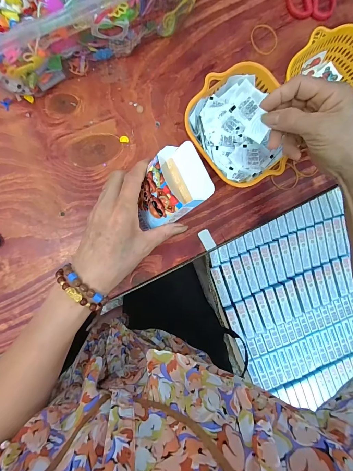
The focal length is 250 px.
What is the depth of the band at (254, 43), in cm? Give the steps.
Endpoints: (263, 23), (264, 55)
Actual span ≈ 4.9 cm
Span in the image = √((264 - 263)² + (55 - 23)²) = 32 px
Distance from the camera = focal length · actual span / span in the image = 250 · 4.9 / 32 = 38.3 cm
